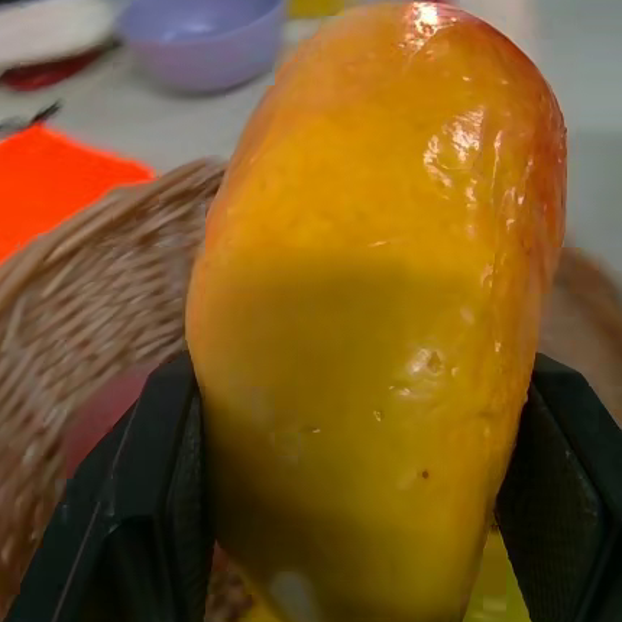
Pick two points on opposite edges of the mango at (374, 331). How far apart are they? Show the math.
Physical size ≈ 4.6 cm
Endpoints: (190, 288), (531, 368)
Size in the image = √((531 - 190)² + (368 - 288)²) = 350 px
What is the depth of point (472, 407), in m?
0.066
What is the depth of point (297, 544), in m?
0.070
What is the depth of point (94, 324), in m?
0.209
